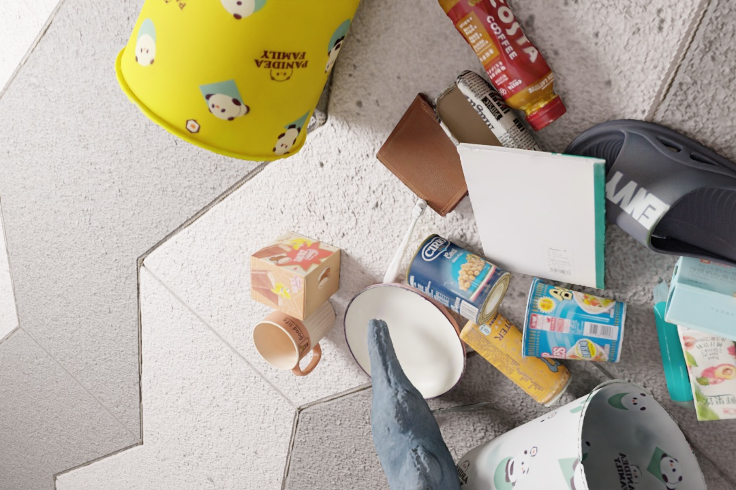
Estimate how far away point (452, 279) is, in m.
0.746
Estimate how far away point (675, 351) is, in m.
0.727
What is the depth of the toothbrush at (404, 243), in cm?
83.1
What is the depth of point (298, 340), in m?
0.911
